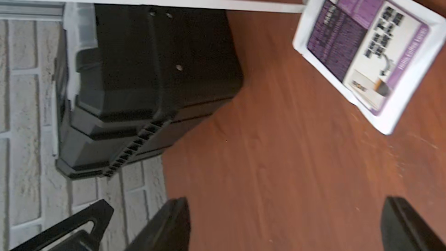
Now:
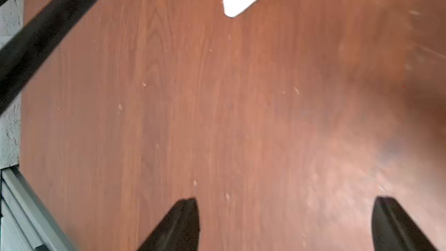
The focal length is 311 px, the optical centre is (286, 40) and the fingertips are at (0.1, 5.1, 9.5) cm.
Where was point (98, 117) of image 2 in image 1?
out of view
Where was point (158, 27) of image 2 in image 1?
[269, 198]
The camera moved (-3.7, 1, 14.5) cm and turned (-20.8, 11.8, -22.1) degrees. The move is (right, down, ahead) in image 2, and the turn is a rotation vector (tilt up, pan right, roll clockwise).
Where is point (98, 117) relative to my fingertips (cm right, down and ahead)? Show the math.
Same point in image 1: out of view, so can't triangulate
Estimated depth ≈ 29.1 cm
Right of the camera ≈ -17.6 cm
Down from the camera ≈ 6.7 cm
Offset = (right, down, depth) − fingertips = (-17.6, 6.7, 29.1) − (0.1, 5.1, 9.5) = (-17.7, 1.6, 19.6) cm
Between the fingers? no
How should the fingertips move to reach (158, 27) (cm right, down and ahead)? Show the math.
Same point in image 1: (269, 198)
Lens distortion: small, but non-square pixels can throw off triangulation
Estimated depth ≈ 22.9 cm
Right of the camera = (x − centre x) × depth / focal length = (158 − 286) × 22.9 / 311 = -9.4 cm
Down from the camera = (y − centre y) × depth / focal length = (27 − 40) × 22.9 / 311 = -1.0 cm
Offset = (right, down, depth) − fingertips = (-9.4, -1.0, 22.9) − (0.1, 5.1, 9.5) = (-9.5, -6.1, 13.4) cm
Between the fingers? no
